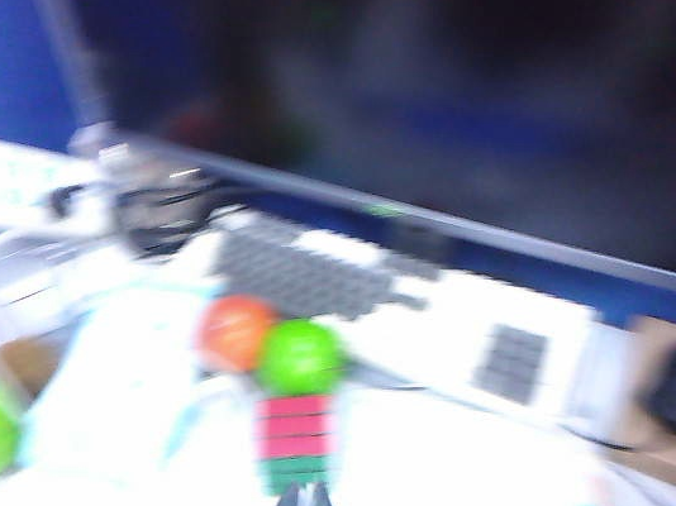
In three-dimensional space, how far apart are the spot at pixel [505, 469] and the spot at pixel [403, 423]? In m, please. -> About 0.096 m, straight-line.
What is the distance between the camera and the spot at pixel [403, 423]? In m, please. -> That's 0.517 m.
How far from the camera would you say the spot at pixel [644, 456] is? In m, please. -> It's 0.468 m away.
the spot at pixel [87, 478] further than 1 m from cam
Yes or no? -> No
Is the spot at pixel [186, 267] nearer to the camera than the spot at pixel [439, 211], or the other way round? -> The spot at pixel [439, 211] is closer to the camera.
